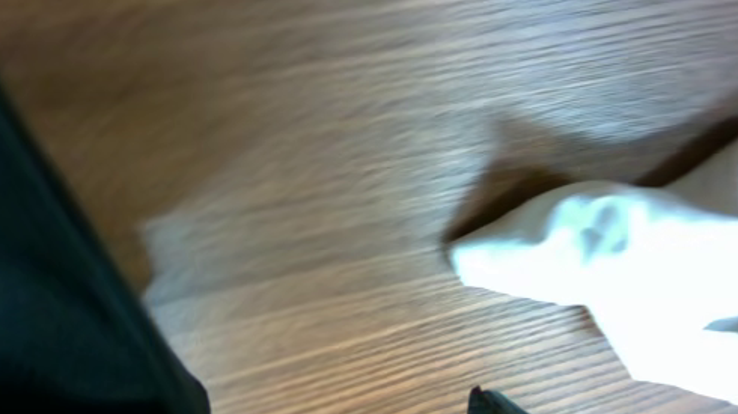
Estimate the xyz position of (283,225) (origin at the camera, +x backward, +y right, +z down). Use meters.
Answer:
(-0.145, -0.026, 0.005)

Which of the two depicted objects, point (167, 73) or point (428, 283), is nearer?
point (167, 73)

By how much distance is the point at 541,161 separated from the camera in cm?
16.2

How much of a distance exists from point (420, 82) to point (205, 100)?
0.058m

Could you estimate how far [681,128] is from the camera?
0.569ft

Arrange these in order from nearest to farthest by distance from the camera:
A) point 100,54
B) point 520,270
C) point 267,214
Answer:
point 100,54 < point 267,214 < point 520,270

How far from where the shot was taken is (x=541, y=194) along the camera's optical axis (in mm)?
168

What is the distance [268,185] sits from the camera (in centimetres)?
13.8

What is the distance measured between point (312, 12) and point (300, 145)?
0.034 meters

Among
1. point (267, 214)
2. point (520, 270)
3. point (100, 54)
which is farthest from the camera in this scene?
point (520, 270)

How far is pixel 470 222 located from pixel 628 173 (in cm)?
6.0

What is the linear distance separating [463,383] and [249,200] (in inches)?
4.89

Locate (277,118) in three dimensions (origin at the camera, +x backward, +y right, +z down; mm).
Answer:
(-130, -24, -24)

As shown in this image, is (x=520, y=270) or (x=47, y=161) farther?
(x=520, y=270)

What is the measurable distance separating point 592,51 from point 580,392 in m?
0.160

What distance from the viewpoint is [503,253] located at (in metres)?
0.160

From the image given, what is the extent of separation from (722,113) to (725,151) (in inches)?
0.52

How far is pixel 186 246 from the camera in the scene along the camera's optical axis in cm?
13.8

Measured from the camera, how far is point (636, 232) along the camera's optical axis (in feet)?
0.485

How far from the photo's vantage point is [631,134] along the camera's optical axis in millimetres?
168

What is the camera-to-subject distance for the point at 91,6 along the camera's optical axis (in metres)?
0.106

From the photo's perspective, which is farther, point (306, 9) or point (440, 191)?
point (440, 191)

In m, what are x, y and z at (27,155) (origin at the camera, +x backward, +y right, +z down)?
(-0.113, -0.083, -0.013)
